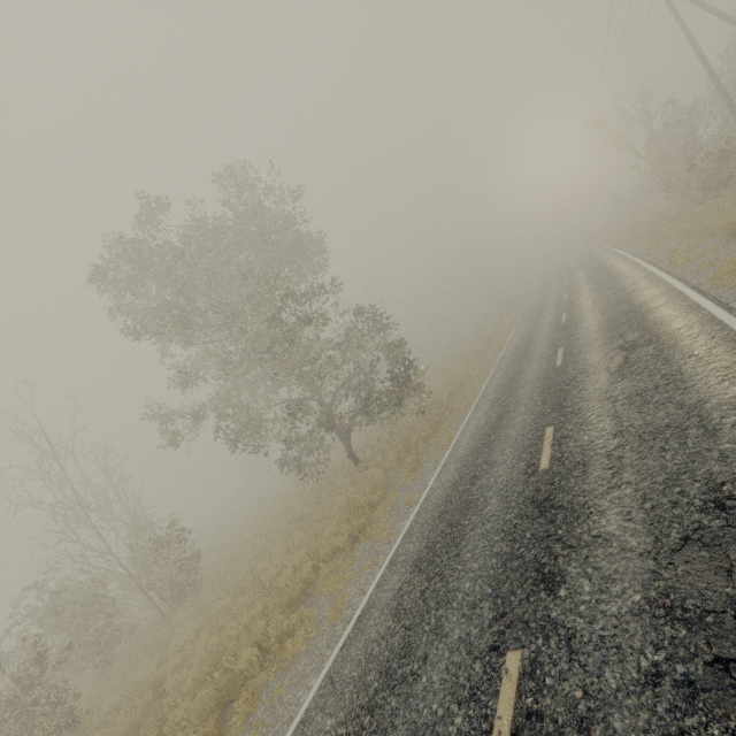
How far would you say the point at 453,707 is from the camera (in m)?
3.87

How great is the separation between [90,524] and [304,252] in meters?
14.7

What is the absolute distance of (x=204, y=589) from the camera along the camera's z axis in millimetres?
16375

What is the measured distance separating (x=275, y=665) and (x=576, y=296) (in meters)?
20.3

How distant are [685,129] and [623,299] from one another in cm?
1683

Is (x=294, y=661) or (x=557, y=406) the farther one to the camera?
(x=557, y=406)

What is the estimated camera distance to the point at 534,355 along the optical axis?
1448 cm

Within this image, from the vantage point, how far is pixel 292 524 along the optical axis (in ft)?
57.8

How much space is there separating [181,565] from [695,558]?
19.9 meters

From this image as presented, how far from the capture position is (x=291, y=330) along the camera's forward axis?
12.6 meters

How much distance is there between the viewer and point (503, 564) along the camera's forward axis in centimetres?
528

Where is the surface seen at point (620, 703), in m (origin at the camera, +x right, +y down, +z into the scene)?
(2.04, 2.71, 2.98)

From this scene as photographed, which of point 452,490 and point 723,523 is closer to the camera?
point 723,523

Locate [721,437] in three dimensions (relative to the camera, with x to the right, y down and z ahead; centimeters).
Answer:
(458, 90, 477)

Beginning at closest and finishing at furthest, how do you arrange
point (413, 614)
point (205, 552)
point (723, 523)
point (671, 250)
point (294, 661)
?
1. point (723, 523)
2. point (413, 614)
3. point (294, 661)
4. point (671, 250)
5. point (205, 552)

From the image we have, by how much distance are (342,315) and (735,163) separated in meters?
20.0

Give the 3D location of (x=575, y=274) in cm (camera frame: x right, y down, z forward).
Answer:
(1553, -701, 2753)

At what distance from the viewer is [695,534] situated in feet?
12.6

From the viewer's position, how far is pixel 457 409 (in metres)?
16.1

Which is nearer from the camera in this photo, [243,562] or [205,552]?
[243,562]

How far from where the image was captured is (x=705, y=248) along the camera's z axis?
13.0 metres

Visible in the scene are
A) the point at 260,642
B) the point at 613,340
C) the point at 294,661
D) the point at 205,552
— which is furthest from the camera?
the point at 205,552

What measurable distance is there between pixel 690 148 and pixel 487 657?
3059 cm
